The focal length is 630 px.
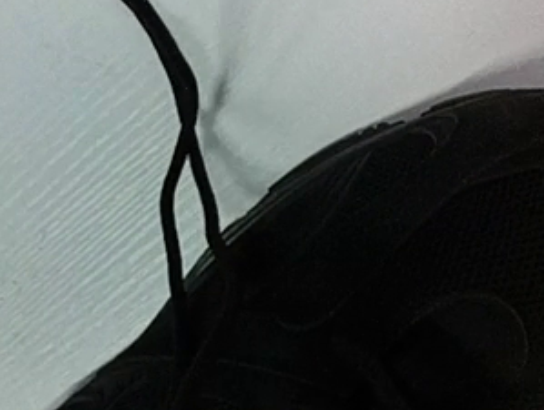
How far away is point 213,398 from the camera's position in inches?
5.46

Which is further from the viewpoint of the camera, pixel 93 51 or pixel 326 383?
pixel 93 51

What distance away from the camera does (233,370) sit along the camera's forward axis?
0.461ft

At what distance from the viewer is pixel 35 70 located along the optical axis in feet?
0.72

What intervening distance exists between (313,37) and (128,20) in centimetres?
6.6

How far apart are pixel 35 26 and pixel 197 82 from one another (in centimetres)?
6.9

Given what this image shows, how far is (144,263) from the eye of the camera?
215mm

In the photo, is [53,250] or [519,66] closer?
[519,66]

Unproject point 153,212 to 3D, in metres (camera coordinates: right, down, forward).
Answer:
(-0.041, 0.003, 0.214)

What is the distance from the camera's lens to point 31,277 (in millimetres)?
225

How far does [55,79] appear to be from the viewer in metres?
0.22

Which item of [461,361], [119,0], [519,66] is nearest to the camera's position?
[461,361]

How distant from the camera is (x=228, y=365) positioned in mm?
141

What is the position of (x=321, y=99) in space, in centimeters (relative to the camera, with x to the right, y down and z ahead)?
(1.6, -3.4, 20.1)

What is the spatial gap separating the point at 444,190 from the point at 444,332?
0.106 ft

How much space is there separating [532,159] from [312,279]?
0.06m

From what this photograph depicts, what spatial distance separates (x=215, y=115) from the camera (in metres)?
0.21

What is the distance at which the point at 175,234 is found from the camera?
21.3 centimetres

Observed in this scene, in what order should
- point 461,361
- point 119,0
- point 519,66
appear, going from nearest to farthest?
1. point 461,361
2. point 519,66
3. point 119,0

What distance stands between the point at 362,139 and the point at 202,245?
0.212ft

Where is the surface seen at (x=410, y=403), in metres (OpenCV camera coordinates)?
(0.030, 0.042, 0.129)

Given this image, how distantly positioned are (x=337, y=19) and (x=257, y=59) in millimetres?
30
